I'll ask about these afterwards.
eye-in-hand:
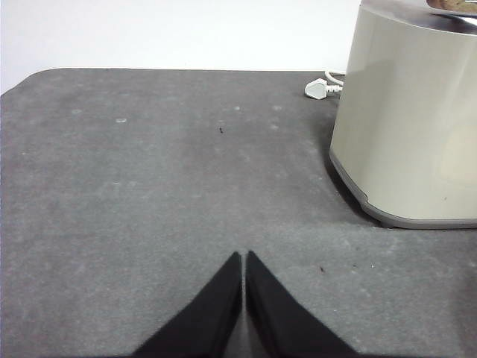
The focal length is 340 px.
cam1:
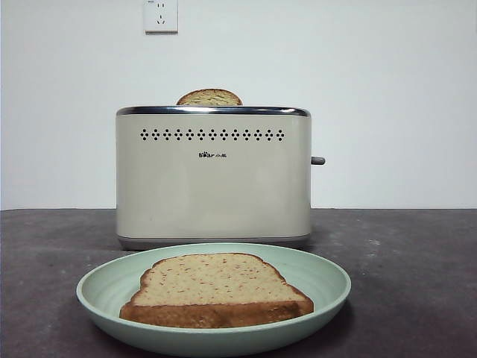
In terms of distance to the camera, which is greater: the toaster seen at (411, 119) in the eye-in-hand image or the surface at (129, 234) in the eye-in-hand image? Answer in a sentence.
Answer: Given the toaster seen at (411, 119) in the eye-in-hand image and the surface at (129, 234) in the eye-in-hand image, the farther one from the lens is the surface at (129, 234) in the eye-in-hand image.
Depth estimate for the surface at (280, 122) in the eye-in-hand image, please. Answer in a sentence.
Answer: The z-distance from the camera to the surface at (280, 122) in the eye-in-hand image is 0.512 m.
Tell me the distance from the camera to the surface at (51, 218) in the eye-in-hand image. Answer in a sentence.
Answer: The camera is separated from the surface at (51, 218) in the eye-in-hand image by 0.313 m.
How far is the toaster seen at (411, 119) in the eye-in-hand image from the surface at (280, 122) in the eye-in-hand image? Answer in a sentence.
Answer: The distance of the toaster seen at (411, 119) in the eye-in-hand image from the surface at (280, 122) in the eye-in-hand image is about 0.269 m.
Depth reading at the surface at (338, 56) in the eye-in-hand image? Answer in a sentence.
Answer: The depth at the surface at (338, 56) in the eye-in-hand image is 0.734 m.
